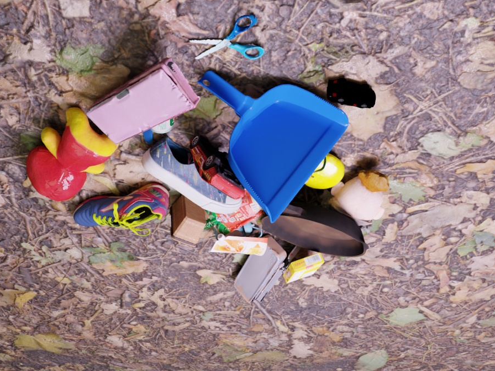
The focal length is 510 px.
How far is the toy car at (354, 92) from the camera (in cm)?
90.3
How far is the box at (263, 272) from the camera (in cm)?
128.5
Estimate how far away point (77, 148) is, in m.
0.967
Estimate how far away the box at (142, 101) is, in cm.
88.2
